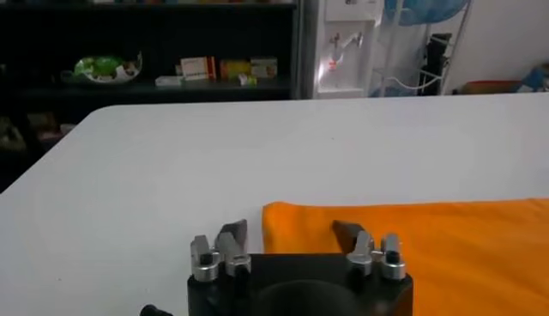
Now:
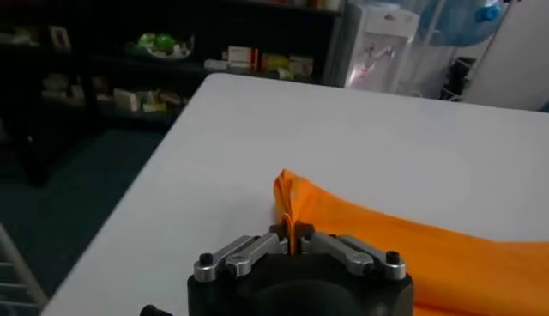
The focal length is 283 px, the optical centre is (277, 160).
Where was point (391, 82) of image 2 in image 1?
[364, 72]
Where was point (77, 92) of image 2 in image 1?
[18, 134]
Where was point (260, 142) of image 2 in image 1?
[120, 234]
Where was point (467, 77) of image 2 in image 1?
[445, 55]
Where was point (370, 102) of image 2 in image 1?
[323, 116]
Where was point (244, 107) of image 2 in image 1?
[123, 160]
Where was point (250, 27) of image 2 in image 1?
[201, 35]
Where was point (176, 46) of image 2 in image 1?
[119, 68]
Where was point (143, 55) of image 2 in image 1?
[84, 82]
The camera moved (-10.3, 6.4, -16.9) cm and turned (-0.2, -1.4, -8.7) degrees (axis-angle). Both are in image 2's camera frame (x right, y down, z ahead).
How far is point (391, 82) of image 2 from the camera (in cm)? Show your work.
Match in image 1: (364, 72)
Lens distortion: small
Without the rotation = (364, 72) rotated by (0.2, 1.4, 8.7) degrees = (384, 85)
Parallax in x = 384 - 391 = -7 px, too small to triangulate
Depth ~ 155.6 cm
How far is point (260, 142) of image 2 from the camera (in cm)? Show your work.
Match in image 1: (120, 234)
Lens distortion: small
Without the rotation = (120, 234) rotated by (0.2, 1.4, 8.7) degrees = (120, 208)
Parallax in x = 120 - 260 = -140 px
Pixels from centre = 120 - 277 = -157 px
Depth = (focal length * move right - pixels from centre * move ahead) / parallax = (283 * (-10.3) - (-157) * (-16.9)) / (-140) = (-2914.9 - 2653.3) / (-140) = -5568.2 / (-140) = 39.8 cm
